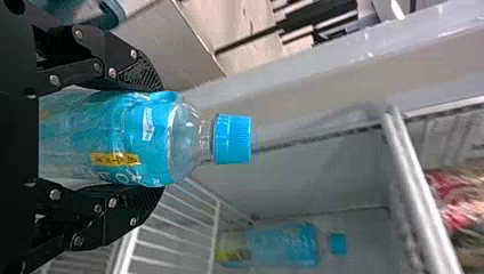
Pulling the blue-capped bottle @ (124,138) toward the side edge of the photo it's closest to: right or left?
[A] right
[B] left

[B]

After releasing the blue-capped bottle @ (124,138), which way in the camera image should the wrist move to get to the cap @ (232,139), left or right?
[A] right
[B] left

[A]

